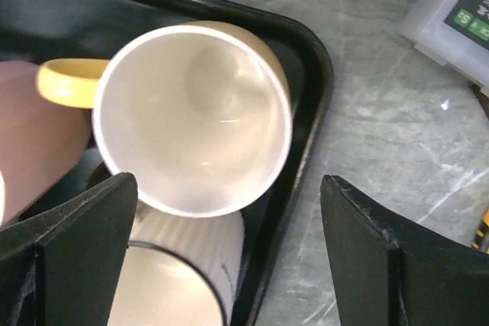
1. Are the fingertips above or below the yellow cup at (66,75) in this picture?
below
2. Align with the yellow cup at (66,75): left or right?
left
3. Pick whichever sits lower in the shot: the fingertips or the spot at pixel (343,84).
the fingertips
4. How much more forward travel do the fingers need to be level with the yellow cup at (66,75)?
5.2 centimeters
